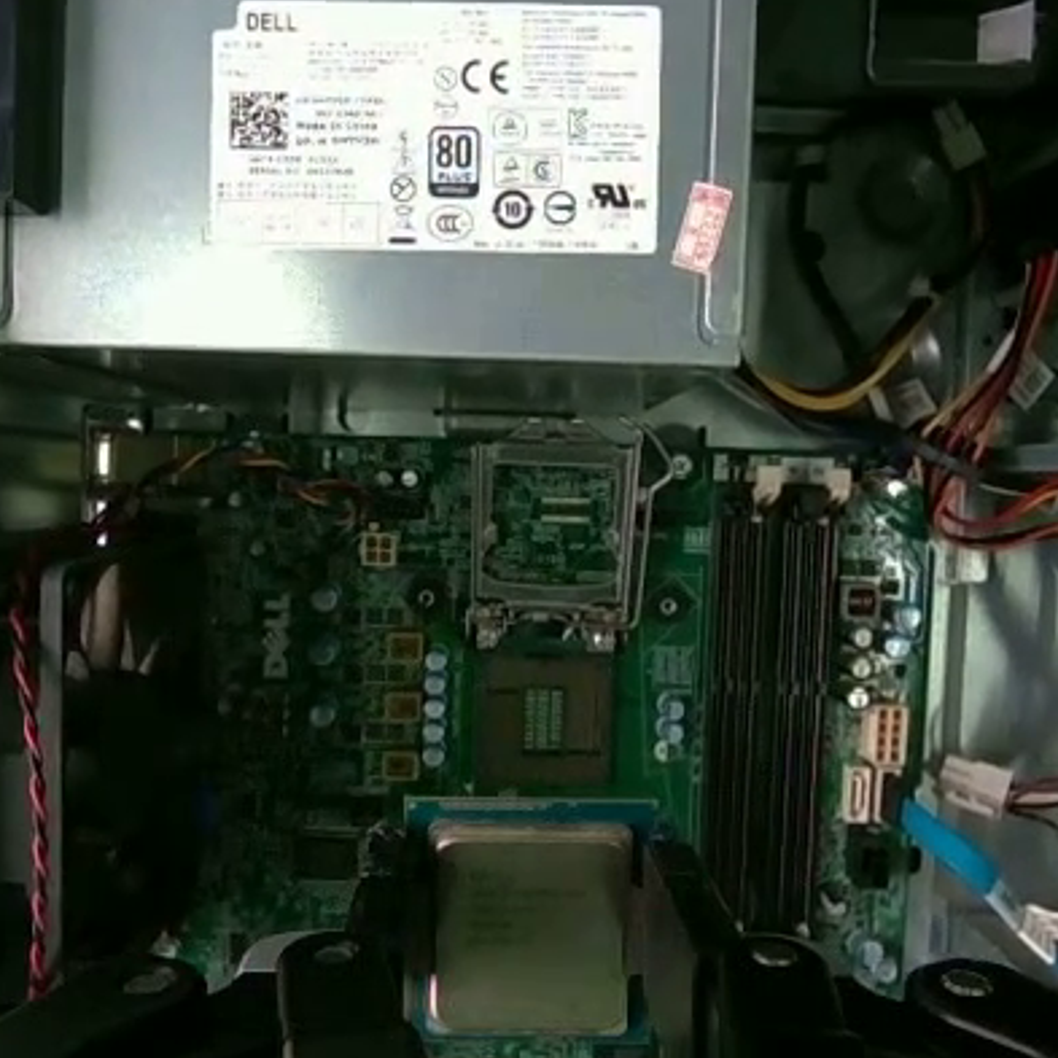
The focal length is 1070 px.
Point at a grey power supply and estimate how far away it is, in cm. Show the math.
Position in the image: (367, 146)
Edge pixels: (66, 108), (746, 133)
Size in pixels = √((746 − 66)² + (133 − 108)²) = 680 px
True size ≈ 11.8 cm
Distance from the camera = focal length × true size ÷ size in pixels = 1070 × 11.8 ÷ 680 = 18.6 cm
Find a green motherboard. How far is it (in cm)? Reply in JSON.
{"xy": [343, 658], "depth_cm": 33.2}
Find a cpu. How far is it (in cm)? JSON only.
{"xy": [526, 922], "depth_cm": 15.9}
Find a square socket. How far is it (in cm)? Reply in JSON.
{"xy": [553, 714], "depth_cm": 33.2}
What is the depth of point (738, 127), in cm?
18.4
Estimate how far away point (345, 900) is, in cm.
33.5
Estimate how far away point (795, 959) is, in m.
0.110
